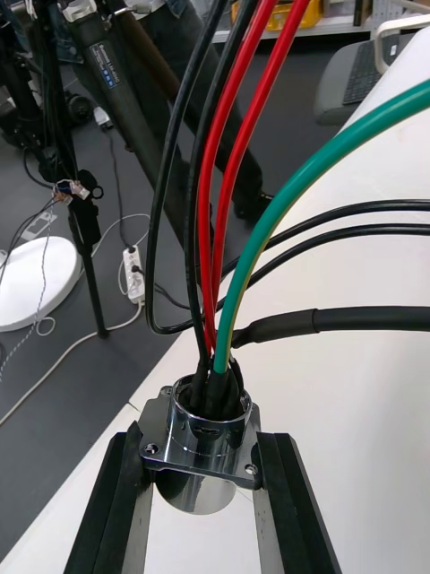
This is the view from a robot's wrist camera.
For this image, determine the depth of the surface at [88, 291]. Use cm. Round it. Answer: Depth: 158 cm.
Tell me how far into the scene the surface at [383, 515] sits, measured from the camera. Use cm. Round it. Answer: It's roughly 24 cm from the lens.
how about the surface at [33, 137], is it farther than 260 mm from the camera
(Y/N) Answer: Y
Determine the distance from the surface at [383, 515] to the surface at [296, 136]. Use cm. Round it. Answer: They're about 186 cm apart.
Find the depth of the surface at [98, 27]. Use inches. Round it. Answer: Looks like 21 in.
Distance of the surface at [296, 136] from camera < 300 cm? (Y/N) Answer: Y
